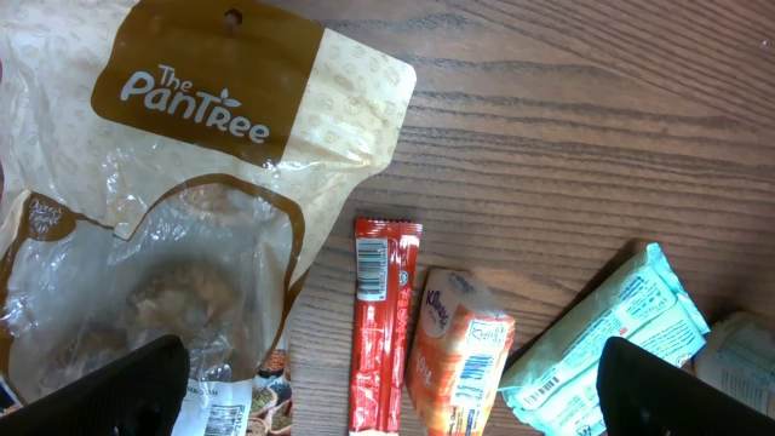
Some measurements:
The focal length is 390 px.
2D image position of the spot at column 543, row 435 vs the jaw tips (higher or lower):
lower
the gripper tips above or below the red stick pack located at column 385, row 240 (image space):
below
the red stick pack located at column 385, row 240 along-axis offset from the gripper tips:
10.0 centimetres
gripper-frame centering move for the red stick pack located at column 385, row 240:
left: 0.1 centimetres, then down: 2.4 centimetres
